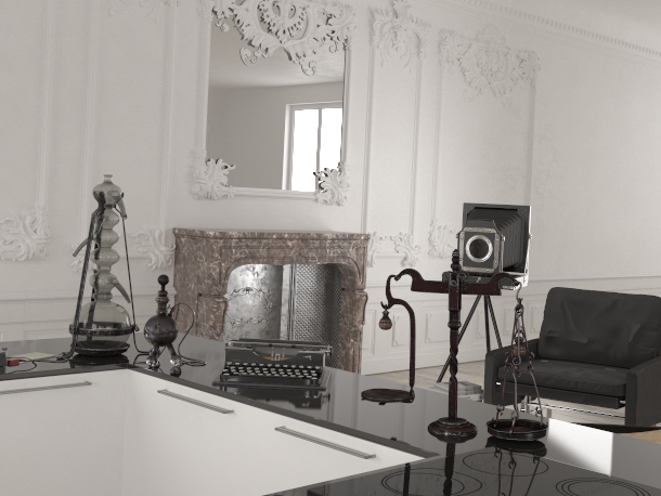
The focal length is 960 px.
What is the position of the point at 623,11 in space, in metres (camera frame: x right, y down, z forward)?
(3.22, -2.61, 10.32)

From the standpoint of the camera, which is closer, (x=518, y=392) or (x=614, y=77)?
(x=518, y=392)

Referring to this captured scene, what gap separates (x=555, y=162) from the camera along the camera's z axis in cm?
997

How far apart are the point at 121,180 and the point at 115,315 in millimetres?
3274

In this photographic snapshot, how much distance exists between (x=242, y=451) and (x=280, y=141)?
15.9 feet

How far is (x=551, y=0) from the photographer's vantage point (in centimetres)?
958

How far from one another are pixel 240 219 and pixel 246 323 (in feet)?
2.76

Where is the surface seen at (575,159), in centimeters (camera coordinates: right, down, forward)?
(266, -96, 1022)

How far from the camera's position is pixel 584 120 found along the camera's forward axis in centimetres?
1028

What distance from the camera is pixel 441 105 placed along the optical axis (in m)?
8.67

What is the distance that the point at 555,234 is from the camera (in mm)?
10048

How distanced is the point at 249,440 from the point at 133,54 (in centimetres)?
433

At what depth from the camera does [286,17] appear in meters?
7.44

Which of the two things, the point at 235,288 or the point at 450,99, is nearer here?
the point at 235,288

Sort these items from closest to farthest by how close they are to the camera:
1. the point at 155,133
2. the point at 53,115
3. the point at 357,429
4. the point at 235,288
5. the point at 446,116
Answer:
1. the point at 357,429
2. the point at 53,115
3. the point at 155,133
4. the point at 235,288
5. the point at 446,116

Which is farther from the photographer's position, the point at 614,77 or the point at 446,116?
the point at 614,77

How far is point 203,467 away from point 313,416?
56 centimetres

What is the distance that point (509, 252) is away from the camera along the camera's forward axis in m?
6.77

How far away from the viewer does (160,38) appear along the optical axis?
22.1ft

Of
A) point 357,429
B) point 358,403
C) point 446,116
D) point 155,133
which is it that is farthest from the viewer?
point 446,116

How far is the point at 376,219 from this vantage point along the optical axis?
27.1ft

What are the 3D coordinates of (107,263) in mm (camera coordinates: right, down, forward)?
(-801, 55, 3505)

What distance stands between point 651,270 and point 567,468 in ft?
32.3
